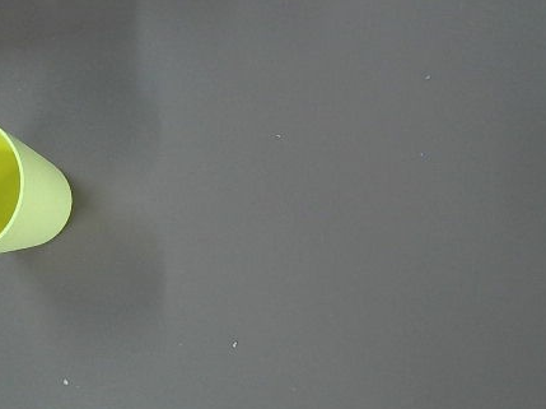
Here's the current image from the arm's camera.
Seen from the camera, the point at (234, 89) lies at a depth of 0.38 metres.
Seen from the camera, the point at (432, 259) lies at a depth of 0.36 metres.
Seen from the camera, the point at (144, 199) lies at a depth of 0.38 metres.
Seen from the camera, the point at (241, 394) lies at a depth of 0.36 metres.
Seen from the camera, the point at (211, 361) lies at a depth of 0.36 metres.
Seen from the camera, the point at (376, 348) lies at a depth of 0.36 metres.
